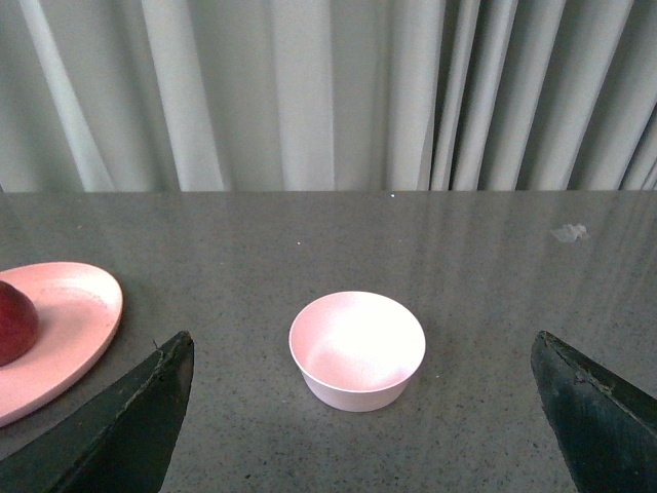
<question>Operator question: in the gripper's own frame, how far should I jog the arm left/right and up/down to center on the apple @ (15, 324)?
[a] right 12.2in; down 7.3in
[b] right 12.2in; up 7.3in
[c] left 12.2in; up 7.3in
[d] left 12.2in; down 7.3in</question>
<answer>[d] left 12.2in; down 7.3in</answer>
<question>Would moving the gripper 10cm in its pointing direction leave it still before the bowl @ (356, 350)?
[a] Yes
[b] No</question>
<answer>[a] Yes</answer>
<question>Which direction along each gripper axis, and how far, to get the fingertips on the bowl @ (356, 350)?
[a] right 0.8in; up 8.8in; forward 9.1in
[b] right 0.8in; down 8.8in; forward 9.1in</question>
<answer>[b] right 0.8in; down 8.8in; forward 9.1in</answer>
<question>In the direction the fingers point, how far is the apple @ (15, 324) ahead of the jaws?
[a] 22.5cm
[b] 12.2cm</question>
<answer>[a] 22.5cm</answer>
